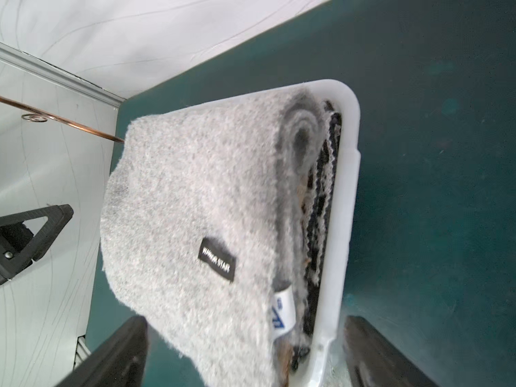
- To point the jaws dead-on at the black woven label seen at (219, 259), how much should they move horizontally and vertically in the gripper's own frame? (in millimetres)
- The sideways and vertical offset from the gripper's axis to the black woven label seen at (219, 259) is 17 mm to the left and 24 mm down.
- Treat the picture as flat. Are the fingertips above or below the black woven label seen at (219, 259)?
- In the picture, the fingertips are below the black woven label seen at (219, 259).
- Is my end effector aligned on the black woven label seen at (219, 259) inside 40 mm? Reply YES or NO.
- YES
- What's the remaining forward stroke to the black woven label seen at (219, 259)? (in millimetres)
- The gripper's remaining advance to be level with the black woven label seen at (219, 259) is 73 mm.
